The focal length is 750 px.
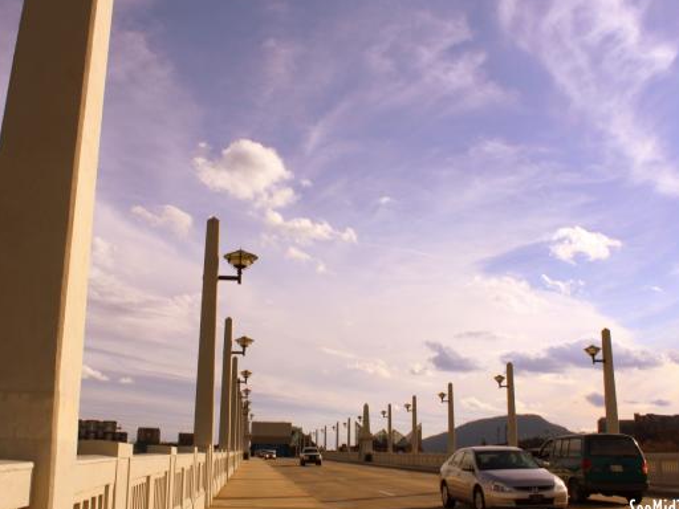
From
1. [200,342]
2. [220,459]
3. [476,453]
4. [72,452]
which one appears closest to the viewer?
[72,452]

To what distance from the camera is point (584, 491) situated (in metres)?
19.9

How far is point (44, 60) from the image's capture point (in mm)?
5358

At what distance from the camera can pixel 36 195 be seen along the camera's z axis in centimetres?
502

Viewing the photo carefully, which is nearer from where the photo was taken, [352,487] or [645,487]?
[645,487]

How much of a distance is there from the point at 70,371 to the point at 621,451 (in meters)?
17.8

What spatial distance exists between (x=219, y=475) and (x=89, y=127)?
2298cm

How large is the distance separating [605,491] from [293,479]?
68.8ft

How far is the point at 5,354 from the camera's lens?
15.7ft

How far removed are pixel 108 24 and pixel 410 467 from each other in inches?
2374

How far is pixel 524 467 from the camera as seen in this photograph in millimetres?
17116

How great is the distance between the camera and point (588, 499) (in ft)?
69.8

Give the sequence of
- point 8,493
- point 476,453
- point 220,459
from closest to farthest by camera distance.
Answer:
point 8,493 → point 476,453 → point 220,459

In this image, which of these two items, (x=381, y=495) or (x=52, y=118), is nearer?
(x=52, y=118)

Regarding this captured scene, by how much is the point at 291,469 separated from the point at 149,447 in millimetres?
43548

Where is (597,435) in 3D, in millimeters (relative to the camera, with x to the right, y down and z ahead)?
(6907, 4849, 20301)

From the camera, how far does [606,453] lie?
19.7 metres

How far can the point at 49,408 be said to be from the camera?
473 cm

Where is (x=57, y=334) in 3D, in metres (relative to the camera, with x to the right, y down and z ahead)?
(-1.82, 0.52, 4.86)

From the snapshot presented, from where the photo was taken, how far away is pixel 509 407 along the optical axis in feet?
165

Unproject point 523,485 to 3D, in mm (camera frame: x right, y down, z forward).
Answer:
(3802, 4793, 15682)

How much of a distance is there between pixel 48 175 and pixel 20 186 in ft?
0.63

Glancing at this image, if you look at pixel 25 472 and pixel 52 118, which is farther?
pixel 52 118
